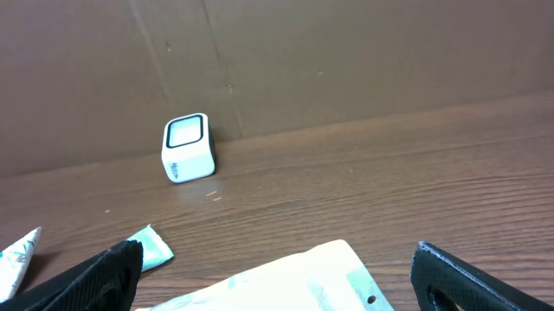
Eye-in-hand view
depth reading for the surface at (468, 176) (metres)	0.372
depth of the surface at (241, 58) (metres)	0.573
direct distance the surface at (468, 176)–the surface at (479, 135) (metres)	0.129
viewer distance to the surface at (317, 198) (metres)	0.402
the surface at (499, 196) depth from viewpoint (metres)	0.330
more remote of the surface at (479, 135) and the surface at (356, 227)	surface at (479, 135)
